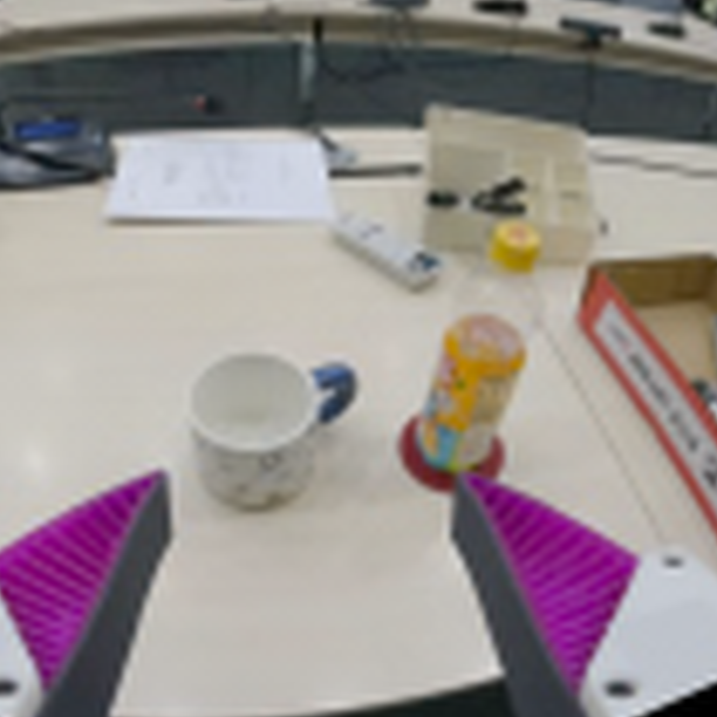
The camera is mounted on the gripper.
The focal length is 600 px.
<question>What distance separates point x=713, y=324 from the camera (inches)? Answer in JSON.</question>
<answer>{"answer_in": 24.6}</answer>
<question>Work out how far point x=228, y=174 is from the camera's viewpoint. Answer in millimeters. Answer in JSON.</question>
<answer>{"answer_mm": 784}</answer>
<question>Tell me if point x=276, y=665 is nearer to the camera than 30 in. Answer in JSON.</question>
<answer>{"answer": true}</answer>
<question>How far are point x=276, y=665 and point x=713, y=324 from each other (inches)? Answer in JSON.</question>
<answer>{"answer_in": 23.3}</answer>
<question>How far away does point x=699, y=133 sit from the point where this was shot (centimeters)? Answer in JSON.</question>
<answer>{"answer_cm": 258.3}</answer>
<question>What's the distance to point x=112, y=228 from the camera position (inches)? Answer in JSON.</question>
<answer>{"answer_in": 26.9}</answer>
